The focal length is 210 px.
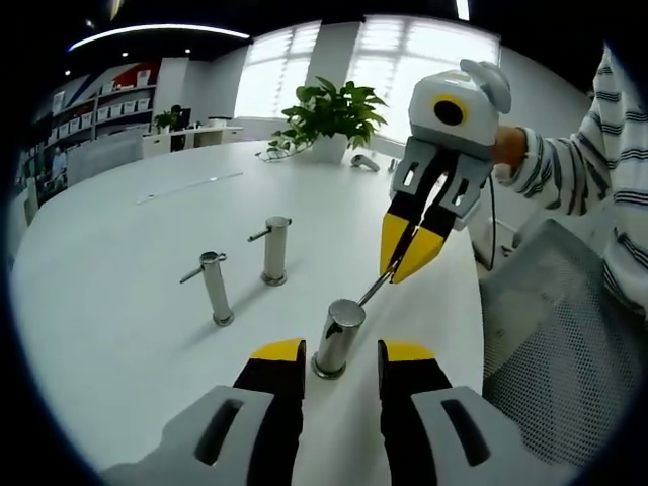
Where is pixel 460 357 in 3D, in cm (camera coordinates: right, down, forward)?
(11.6, 10.5, 16.0)

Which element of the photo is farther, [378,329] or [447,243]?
[447,243]

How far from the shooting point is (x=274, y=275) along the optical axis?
19.9 centimetres

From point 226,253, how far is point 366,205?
12.30 inches

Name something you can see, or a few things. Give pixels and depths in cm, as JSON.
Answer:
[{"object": "upright metal pin", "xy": [340, 332], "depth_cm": 10.4}]

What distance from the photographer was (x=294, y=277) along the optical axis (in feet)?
0.711

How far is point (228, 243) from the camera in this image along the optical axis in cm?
24.0

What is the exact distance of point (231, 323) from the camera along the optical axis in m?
0.151

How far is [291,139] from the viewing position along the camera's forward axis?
67.8cm

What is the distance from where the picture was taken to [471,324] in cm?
20.1

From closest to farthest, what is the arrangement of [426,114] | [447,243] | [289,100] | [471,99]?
[471,99]
[426,114]
[447,243]
[289,100]

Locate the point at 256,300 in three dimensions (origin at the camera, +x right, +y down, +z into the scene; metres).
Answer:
(-0.074, 0.047, 0.180)

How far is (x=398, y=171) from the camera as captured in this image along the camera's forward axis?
17.1 centimetres

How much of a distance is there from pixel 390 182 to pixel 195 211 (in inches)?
24.43

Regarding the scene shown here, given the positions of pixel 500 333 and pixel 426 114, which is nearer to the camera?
pixel 426 114

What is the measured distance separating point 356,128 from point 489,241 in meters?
1.289

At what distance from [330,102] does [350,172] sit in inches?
11.51

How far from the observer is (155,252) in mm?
189
